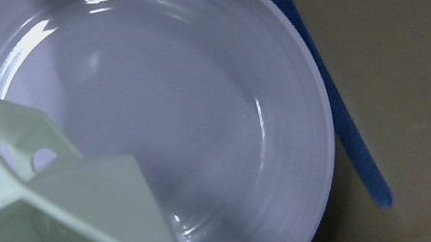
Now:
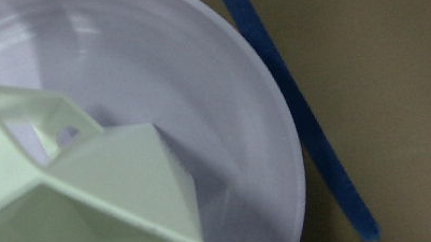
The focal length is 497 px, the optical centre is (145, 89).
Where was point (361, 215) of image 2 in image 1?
[377, 183]
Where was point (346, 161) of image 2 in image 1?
[366, 134]
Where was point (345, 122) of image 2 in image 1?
[366, 98]
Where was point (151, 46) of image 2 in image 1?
[198, 24]
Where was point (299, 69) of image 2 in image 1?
[327, 49]
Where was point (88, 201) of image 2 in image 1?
moved
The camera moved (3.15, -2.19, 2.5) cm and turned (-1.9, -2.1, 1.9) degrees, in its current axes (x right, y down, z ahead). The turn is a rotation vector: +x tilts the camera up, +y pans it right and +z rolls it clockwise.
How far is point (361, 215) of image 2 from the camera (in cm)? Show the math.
Same point in image 1: (377, 183)
Lens distortion: small
With the camera's turn undone = (377, 183) rotated by (1.9, 2.1, -1.9) degrees = (401, 159)
Disparity in y = 159 − 215 = -56 px
Pixels from centre = 159 − 89 = 70 px
Depth = (focal length × move down − pixels from centre × move ahead) / disparity = (497 × (-2.19) − 70 × 2.5) / (-56) = (-1088.43 − 175) / (-56) = -1263.43 / (-56) = 22.6 cm
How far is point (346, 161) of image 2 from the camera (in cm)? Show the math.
Same point in image 1: (366, 134)
Lens distortion: small
With the camera's turn undone = (366, 134) rotated by (1.9, 2.1, -1.9) degrees = (389, 110)
Disparity in y = 110 − 161 = -51 px
Pixels from centre = 110 − 89 = 21 px
Depth = (focal length × move down − pixels from centre × move ahead) / disparity = (497 × (-2.19) − 21 × 2.5) / (-51) = (-1088.43 − 52.5) / (-51) = -1140.93 / (-51) = 22.4 cm
